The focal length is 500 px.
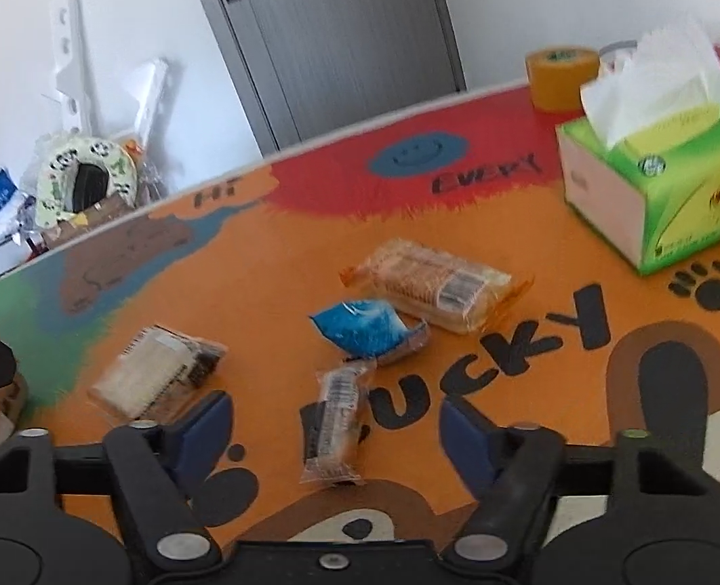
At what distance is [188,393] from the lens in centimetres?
27.8

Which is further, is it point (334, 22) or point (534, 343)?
point (334, 22)

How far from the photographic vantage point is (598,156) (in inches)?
9.97

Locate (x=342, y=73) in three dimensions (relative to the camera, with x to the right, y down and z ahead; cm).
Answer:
(-5.9, -82.3, 179.0)

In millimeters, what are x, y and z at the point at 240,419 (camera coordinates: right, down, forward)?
(-63, 68, 260)

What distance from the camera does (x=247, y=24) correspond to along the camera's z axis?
1.616 meters

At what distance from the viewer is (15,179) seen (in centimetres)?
172.9

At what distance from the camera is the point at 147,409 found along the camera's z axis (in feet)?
0.841

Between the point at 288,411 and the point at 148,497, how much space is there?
191 mm

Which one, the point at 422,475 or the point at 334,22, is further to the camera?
the point at 334,22

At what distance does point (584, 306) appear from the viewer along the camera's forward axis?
0.253 m

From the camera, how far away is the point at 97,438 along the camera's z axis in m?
0.273

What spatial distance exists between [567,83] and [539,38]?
908 mm

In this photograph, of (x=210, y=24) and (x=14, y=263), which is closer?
(x=210, y=24)

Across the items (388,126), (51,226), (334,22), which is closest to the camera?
(388,126)

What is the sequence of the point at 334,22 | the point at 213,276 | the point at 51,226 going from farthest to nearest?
the point at 334,22
the point at 51,226
the point at 213,276

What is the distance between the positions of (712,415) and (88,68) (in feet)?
6.588

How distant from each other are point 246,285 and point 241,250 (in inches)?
2.07

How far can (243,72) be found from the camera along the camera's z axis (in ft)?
5.632

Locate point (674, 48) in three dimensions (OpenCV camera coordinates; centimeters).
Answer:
(19.2, -14.5, 23.7)

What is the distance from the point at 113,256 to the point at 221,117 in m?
1.480

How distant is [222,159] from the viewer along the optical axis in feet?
6.195

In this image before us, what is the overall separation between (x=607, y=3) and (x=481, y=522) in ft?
3.531
